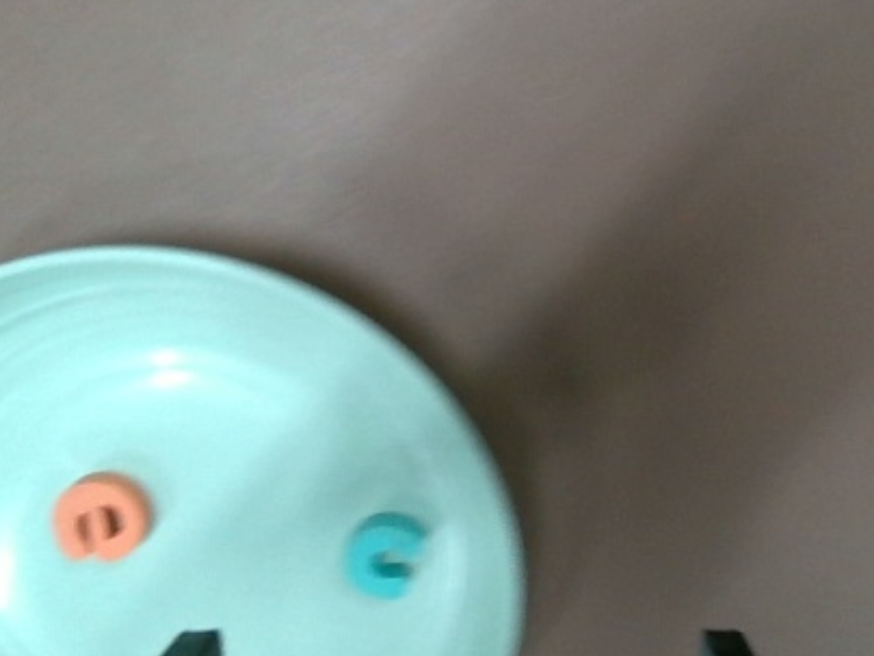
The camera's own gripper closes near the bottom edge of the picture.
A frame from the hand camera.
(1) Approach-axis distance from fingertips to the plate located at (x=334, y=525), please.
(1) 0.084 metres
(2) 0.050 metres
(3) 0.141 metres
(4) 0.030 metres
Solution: 1
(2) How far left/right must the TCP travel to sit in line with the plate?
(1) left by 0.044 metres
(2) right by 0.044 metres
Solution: 1
